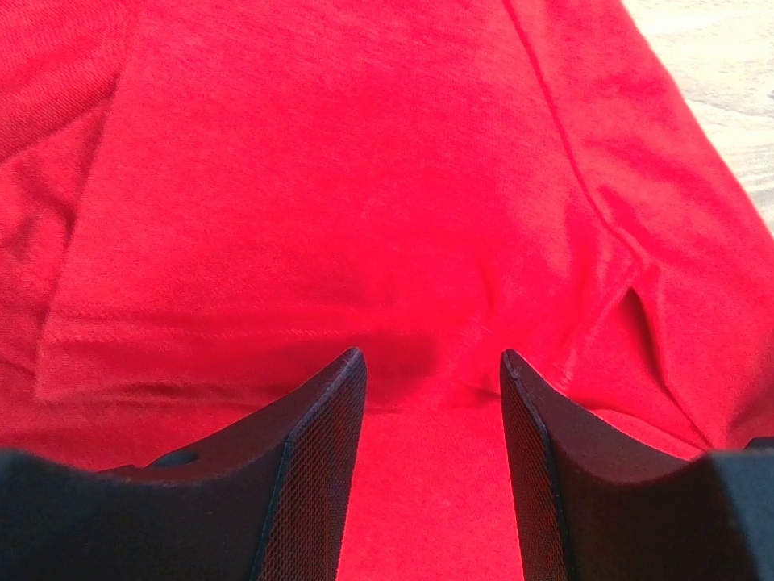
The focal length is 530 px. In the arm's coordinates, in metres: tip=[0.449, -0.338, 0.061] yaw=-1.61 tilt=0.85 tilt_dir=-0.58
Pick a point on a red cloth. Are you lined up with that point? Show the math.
Red cloth: pixel (257, 184)
Where the gripper would land if lowered straight down: (379, 336)
Error right in the picture ≈ -0.037 m
Error up in the picture ≈ 0.051 m
Picture right, in the arm's axes = (cos(yaw), sin(yaw)) = (cos(-1.61), sin(-1.61)) = (-0.039, -0.999)
Picture up, in the arm's axes = (-sin(yaw), cos(yaw)) = (0.999, -0.039)
Move = error right × picture right + error up × picture up = -0.037 × (-0.039, -0.999) + 0.051 × (0.999, -0.039) = (0.052, 0.035) m
New position = tip + move = (0.449, -0.338) + (0.052, 0.035) = (0.501, -0.303) m
Length of the move = √(0.052² + 0.035²) = 0.063 m
Lined up (within 0.02 m)? 0.063 ≥ 0.02, so no
